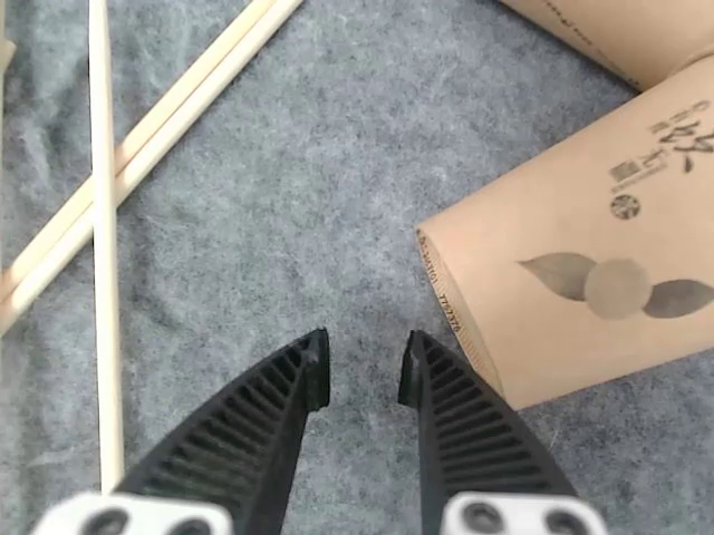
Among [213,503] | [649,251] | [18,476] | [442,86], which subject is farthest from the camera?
[442,86]

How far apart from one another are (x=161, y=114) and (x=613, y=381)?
0.164 m

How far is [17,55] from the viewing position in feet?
0.511

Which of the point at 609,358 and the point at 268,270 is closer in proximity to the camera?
the point at 609,358

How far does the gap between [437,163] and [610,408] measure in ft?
0.311

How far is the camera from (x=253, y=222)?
0.515 ft

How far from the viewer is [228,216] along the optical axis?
0.156 meters

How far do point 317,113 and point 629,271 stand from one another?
0.106 metres

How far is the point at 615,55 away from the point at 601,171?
6.0 cm

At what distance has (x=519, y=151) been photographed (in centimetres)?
16.8

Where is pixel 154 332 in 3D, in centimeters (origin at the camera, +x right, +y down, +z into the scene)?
(-6.3, 1.9, 14.9)

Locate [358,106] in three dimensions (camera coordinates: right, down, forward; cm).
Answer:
(-0.3, -5.3, 16.6)

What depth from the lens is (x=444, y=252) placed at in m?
0.114

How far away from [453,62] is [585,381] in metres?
0.112

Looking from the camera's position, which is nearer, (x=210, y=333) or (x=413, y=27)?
(x=210, y=333)

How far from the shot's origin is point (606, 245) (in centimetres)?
10.6

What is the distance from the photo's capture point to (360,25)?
170mm

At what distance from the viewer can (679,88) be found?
0.114 metres

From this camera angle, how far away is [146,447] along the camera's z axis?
0.473ft

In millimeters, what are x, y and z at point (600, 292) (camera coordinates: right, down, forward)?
(49, 5, 106)

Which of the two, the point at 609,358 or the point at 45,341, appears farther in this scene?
the point at 45,341

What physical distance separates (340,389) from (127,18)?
136mm

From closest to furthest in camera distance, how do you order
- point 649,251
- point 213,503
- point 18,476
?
1. point 213,503
2. point 649,251
3. point 18,476
